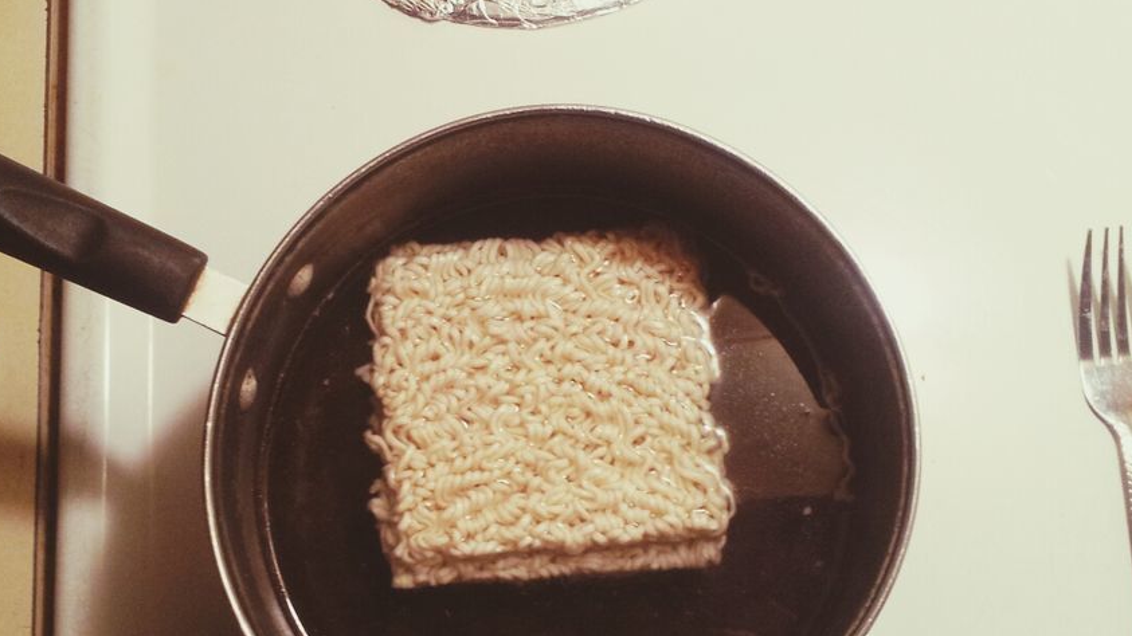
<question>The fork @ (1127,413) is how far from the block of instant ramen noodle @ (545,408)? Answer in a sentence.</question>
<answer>The actual distance between the block of instant ramen noodle @ (545,408) and the fork @ (1127,413) is close to 7.1 inches.</answer>
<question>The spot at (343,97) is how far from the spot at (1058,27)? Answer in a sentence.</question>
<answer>The actual distance between the spot at (1058,27) and the spot at (343,97) is close to 9.3 inches.</answer>
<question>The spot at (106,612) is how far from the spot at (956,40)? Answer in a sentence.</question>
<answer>The actual distance between the spot at (956,40) and the spot at (106,612) is close to 12.6 inches.</answer>
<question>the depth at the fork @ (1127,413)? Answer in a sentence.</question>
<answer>From where the picture was taken, the fork @ (1127,413) is about 16.3 inches away.</answer>
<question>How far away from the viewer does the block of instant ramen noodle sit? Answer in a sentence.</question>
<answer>From the look of it, the block of instant ramen noodle is 15.5 inches from the camera.</answer>
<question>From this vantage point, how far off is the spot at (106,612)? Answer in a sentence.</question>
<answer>The spot at (106,612) sits 15.4 inches from the camera.</answer>
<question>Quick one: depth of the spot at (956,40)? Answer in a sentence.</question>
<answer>Seen from the camera, the spot at (956,40) lies at a depth of 17.3 inches.</answer>
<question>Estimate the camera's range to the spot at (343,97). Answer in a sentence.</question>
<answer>Seen from the camera, the spot at (343,97) lies at a depth of 16.9 inches.</answer>
